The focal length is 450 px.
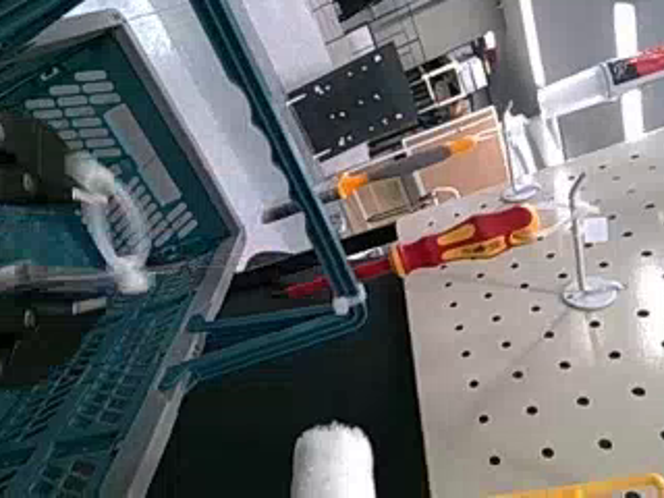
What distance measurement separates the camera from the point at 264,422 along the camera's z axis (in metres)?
0.375

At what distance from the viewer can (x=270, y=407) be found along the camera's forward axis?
0.388 metres

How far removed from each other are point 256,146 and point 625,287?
9.599 ft

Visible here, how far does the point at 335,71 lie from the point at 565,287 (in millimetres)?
4299

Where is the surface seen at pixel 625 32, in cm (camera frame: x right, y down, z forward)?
(211.5, -157.9, 345.4)

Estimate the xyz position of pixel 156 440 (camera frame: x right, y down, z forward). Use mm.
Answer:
(-89, 98, 219)

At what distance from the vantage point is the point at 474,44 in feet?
16.345

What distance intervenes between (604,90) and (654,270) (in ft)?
0.573

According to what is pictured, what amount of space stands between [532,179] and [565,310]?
21.2cm

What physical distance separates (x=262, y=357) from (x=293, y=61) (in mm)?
4397

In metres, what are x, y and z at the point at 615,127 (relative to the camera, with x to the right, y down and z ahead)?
(2.380, -1.031, 4.015)

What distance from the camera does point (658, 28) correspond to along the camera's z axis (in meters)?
3.156

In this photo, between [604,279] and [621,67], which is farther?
[621,67]

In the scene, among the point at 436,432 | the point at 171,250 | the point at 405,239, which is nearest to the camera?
the point at 436,432

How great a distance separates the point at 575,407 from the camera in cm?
28.1

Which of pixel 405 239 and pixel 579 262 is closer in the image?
pixel 579 262

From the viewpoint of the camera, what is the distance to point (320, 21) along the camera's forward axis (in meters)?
4.192

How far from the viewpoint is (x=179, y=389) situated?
0.251 meters

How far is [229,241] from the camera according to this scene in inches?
14.92

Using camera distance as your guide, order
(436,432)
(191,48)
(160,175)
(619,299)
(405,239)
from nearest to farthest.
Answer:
1. (436,432)
2. (619,299)
3. (160,175)
4. (405,239)
5. (191,48)

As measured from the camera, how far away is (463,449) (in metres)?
0.284

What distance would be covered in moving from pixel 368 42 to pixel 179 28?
2690mm

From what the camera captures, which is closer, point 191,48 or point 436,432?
point 436,432
